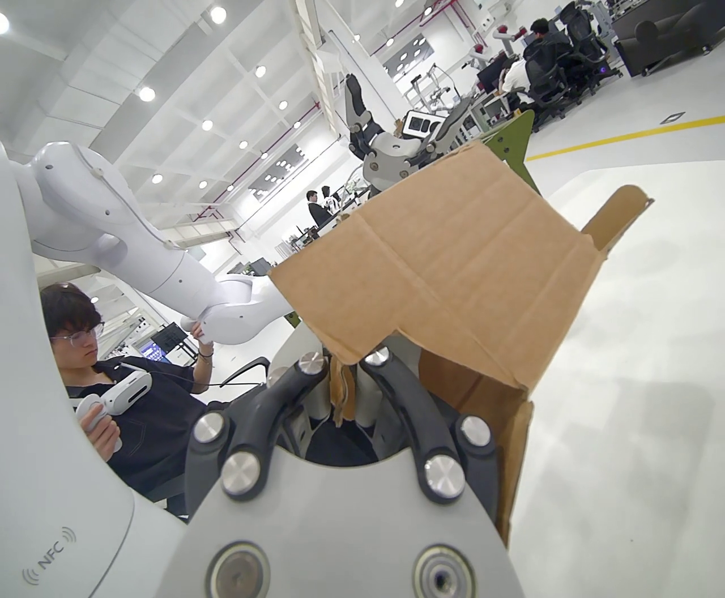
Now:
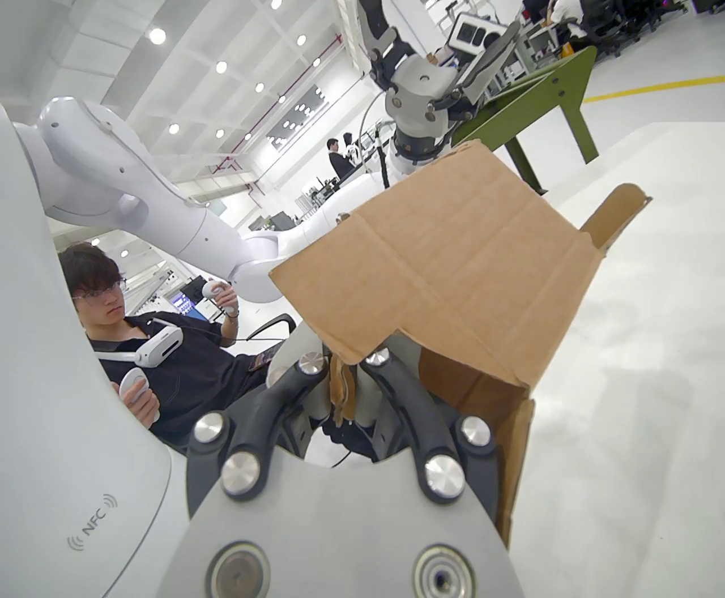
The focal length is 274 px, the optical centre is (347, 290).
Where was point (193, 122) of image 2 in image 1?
[177, 173]
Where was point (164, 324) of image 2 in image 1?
[132, 368]
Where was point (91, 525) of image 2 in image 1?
[48, 558]
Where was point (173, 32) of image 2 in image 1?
[162, 91]
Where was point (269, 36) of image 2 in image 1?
[254, 100]
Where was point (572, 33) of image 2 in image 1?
[521, 100]
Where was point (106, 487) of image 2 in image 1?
[66, 520]
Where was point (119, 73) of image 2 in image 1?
[106, 126]
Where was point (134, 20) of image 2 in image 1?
[125, 78]
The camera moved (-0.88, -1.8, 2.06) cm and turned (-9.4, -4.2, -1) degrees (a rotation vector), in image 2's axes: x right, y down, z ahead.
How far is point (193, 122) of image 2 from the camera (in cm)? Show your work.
Same point in image 1: (177, 173)
Lens distortion: small
With the camera's turn undone = (177, 173) rotated by (9.4, 4.2, 1) degrees = (193, 119)
Shift in y = 119 - 122 = -3 px, too small to triangulate
Depth ≈ 513.6 cm
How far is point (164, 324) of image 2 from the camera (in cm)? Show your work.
Same point in image 1: (132, 368)
Lens distortion: small
With the camera's turn undone = (132, 368) rotated by (9.4, 4.2, 1) degrees = (168, 315)
Shift in y = 315 - 324 = -9 px, too small to triangulate
Depth ≈ 87.9 cm
